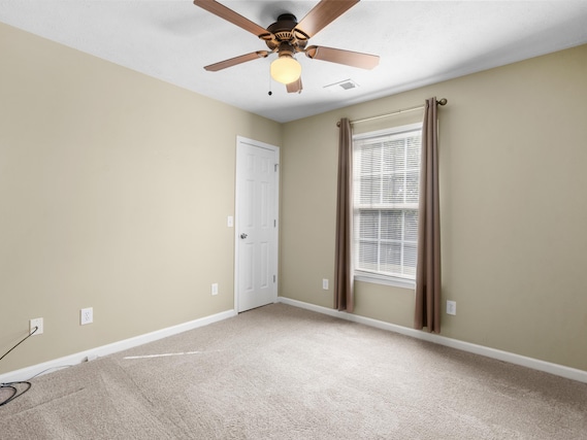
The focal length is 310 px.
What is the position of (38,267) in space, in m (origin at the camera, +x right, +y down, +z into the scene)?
(-1.94, 0.36, 2.34)

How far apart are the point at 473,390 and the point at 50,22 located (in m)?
3.98

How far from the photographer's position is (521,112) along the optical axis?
262 centimetres

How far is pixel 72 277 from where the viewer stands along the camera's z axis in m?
2.52

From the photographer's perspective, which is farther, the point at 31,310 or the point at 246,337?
the point at 246,337

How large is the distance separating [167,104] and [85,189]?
1169mm

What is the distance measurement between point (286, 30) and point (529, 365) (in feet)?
10.4

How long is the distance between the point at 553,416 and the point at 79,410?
9.64 feet

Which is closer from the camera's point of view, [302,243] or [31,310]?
[31,310]

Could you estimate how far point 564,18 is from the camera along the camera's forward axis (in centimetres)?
207

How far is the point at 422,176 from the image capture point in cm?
302

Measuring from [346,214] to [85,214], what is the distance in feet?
8.49

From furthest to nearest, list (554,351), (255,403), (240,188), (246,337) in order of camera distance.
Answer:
(240,188), (246,337), (554,351), (255,403)

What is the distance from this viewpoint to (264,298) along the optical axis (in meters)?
4.25

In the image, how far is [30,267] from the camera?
2.30 m

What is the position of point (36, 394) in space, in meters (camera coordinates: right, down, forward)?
(-1.74, 1.18, 2.09)

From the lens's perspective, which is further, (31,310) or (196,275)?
(196,275)

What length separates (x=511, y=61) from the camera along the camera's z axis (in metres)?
2.65

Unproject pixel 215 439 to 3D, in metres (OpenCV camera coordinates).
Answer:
(-0.43, 1.20, 1.69)

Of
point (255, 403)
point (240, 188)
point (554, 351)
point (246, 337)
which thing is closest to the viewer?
point (255, 403)

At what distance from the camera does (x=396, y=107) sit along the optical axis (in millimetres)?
3371

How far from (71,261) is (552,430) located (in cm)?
349

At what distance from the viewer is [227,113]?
12.2 ft
